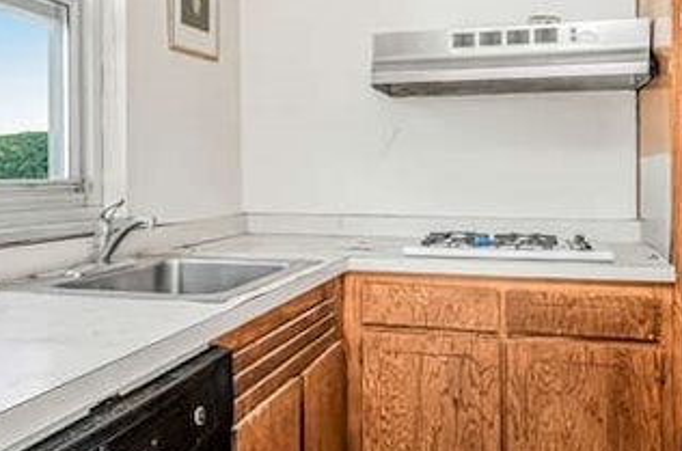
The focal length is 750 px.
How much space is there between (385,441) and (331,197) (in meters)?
1.05

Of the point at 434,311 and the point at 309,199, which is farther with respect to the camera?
the point at 309,199

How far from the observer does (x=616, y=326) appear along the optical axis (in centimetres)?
206

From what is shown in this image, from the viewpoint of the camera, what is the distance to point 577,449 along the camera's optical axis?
2.09 meters

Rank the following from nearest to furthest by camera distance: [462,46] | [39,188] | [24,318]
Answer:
[24,318] < [39,188] < [462,46]

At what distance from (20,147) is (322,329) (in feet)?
3.06

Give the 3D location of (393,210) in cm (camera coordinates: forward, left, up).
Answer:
(289, -20, 6)

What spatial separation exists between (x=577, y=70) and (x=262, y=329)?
4.31ft

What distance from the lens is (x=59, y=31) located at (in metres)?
2.08

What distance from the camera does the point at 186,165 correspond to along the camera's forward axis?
8.46 ft

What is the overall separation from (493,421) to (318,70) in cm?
150

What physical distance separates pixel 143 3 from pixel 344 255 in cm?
99

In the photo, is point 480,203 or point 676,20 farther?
point 480,203

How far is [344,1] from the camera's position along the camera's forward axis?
290cm

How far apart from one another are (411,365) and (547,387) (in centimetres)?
38

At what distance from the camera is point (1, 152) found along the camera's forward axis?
6.22 ft

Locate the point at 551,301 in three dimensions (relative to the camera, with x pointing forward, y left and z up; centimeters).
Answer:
(209, -58, -21)

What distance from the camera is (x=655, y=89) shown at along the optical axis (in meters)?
2.34

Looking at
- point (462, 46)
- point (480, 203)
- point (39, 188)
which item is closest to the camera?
point (39, 188)

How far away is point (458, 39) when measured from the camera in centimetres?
237

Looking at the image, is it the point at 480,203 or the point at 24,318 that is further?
the point at 480,203

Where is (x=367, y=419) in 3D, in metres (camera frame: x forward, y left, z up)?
(2.23, -0.08, -0.57)

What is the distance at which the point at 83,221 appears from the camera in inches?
81.3
